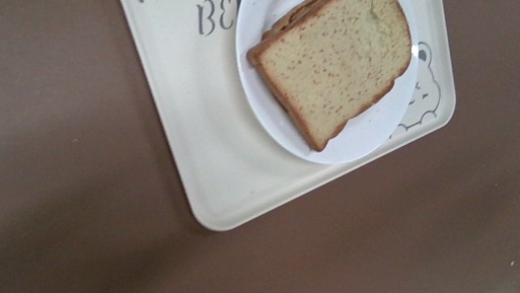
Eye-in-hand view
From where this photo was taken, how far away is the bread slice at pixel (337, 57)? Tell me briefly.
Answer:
13.9 inches.
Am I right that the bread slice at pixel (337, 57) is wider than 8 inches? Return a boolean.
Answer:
False
